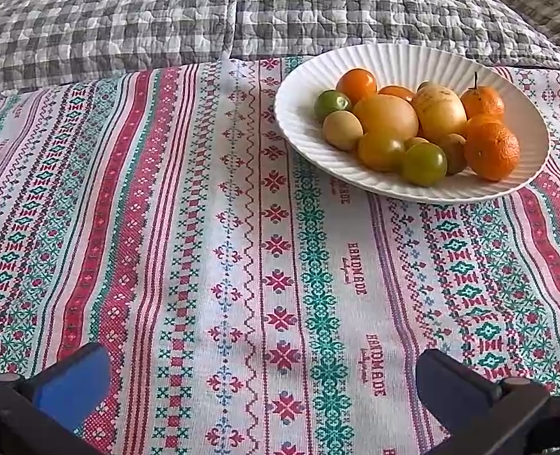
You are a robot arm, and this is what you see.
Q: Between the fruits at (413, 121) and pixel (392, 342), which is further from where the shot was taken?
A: The fruits at (413, 121)
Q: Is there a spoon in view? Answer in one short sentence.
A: No, there is no spoon in view.
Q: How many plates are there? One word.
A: One
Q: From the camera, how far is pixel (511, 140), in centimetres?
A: 28.3cm
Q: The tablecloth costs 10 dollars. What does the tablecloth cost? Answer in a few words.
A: 10 dollars
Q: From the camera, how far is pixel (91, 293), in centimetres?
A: 27.7cm
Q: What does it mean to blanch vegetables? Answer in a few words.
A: Boil briefly, then chill quickly
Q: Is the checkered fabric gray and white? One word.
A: Yes
